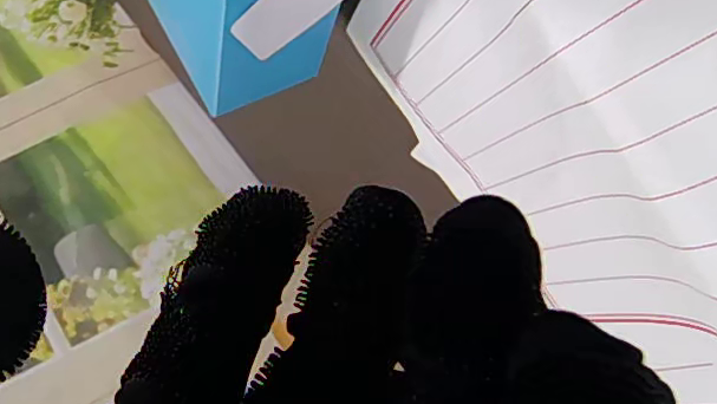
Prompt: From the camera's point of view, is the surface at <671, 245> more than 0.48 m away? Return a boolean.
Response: False

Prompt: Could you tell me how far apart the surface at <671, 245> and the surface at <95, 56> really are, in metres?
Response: Roughly 0.517 m

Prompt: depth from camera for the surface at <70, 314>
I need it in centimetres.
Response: Roughly 44.9 cm

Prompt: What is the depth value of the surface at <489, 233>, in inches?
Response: Roughly 4.0 in

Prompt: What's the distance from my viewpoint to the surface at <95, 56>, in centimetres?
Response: Roughly 58.0 cm

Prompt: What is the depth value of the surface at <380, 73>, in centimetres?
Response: Roughly 30.6 cm

